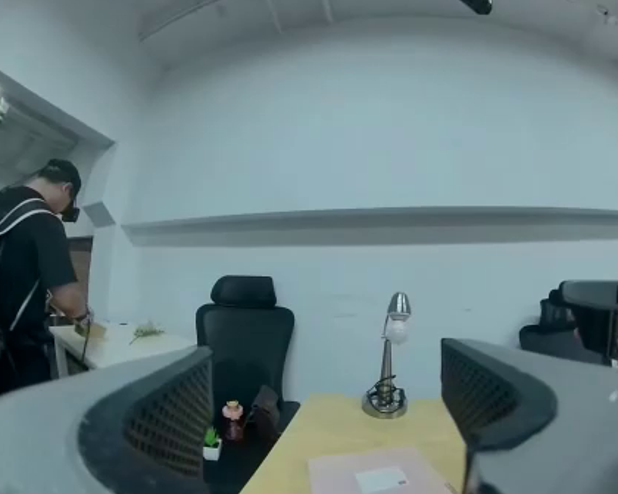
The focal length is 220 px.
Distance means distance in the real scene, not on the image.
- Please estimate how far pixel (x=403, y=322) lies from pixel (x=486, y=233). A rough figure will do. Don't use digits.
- eight hundred seventy-two millimetres
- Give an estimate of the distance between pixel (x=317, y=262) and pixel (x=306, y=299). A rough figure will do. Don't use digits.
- two hundred two millimetres
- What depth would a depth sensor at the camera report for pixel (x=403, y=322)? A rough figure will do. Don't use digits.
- four hundred ninety-nine millimetres
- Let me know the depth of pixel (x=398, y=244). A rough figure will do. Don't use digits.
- one thousand seventy-six millimetres
